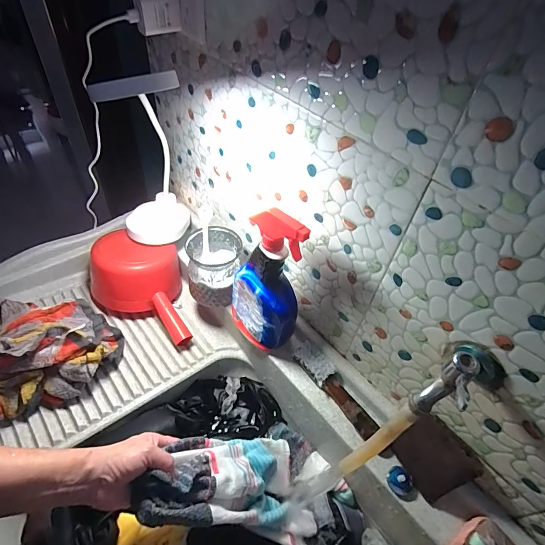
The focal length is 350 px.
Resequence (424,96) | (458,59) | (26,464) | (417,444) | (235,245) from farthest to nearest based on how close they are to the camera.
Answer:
(235,245)
(417,444)
(26,464)
(424,96)
(458,59)

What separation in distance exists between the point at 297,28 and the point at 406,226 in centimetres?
24.1

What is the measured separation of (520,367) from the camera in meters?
0.35

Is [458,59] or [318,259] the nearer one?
[458,59]

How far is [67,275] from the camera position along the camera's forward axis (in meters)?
0.75

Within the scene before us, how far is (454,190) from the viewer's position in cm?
32.4

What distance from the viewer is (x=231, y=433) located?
643 millimetres

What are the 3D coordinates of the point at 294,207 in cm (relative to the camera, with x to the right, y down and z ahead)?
(3.2, -9.7, 51.9)

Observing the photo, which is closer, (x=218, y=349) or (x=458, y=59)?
(x=458, y=59)

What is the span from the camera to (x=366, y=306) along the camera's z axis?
1.625ft

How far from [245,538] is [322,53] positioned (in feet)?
2.04

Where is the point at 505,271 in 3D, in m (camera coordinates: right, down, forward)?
(0.216, -0.001, 0.322)

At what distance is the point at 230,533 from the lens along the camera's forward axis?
48.1cm

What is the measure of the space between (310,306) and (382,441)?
0.25 meters

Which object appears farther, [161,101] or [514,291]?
[161,101]

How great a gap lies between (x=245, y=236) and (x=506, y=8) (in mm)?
505

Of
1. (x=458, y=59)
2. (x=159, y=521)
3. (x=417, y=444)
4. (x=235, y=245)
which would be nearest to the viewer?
(x=458, y=59)

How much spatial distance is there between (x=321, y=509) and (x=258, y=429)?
0.16 m

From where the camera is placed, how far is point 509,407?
1.266 ft

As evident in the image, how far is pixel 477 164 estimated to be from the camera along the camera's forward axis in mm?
297

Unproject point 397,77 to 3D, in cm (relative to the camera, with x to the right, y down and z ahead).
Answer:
(11.3, -17.6, 31.4)

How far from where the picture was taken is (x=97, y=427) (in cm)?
56.3

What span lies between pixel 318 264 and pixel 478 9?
0.35 m
